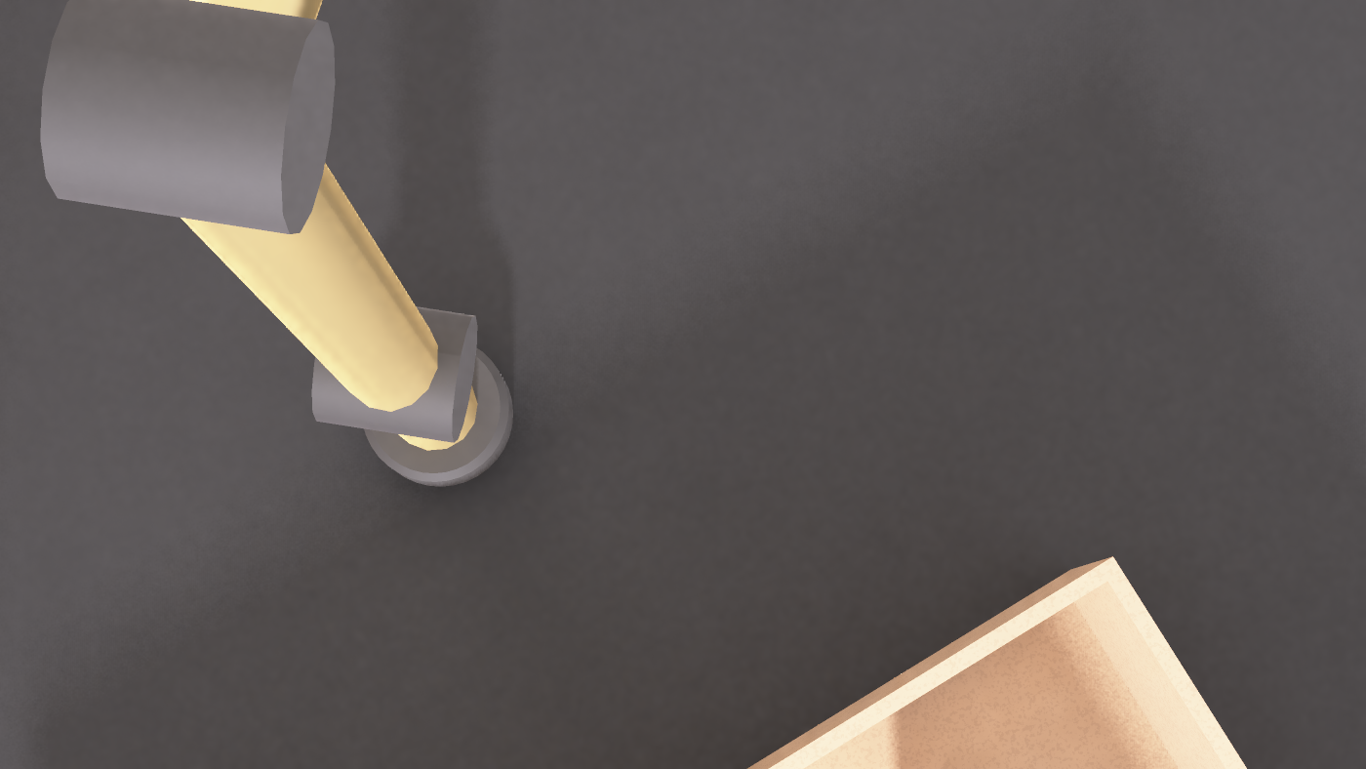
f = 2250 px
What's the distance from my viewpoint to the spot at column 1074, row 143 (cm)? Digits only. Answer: 118.8
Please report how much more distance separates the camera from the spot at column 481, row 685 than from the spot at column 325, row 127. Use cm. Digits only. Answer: 54.3
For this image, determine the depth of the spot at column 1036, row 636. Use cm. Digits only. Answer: 115.1
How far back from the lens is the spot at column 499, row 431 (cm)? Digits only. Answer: 113.7
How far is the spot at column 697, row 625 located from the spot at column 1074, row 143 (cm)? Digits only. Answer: 32.2
